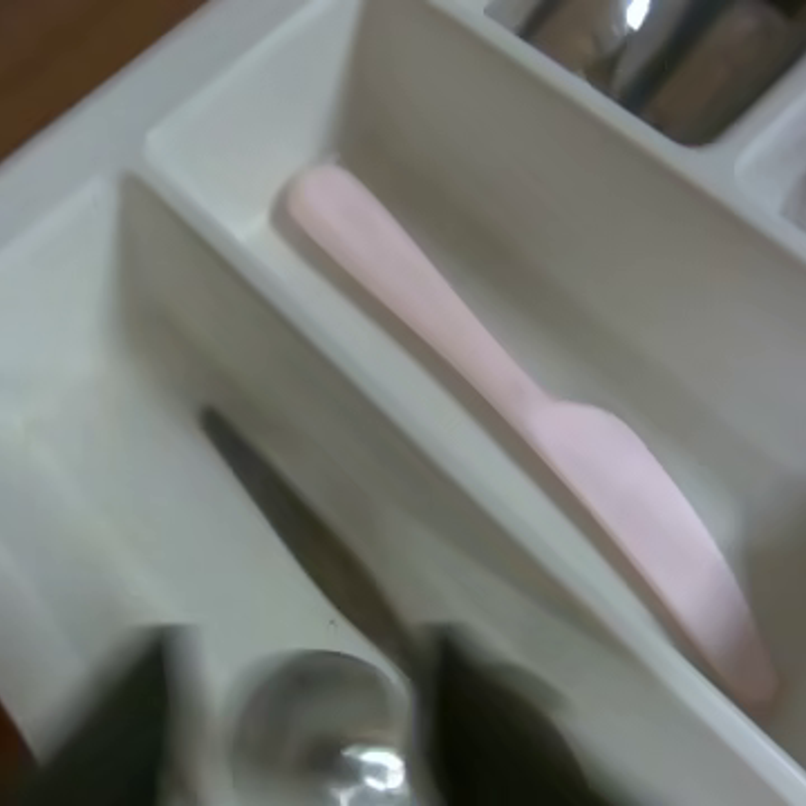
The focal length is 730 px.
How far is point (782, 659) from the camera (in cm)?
16.1
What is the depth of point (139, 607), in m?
0.185
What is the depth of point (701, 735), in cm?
12.6
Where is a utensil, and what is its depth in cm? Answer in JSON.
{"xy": [596, 469], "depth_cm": 17.7}
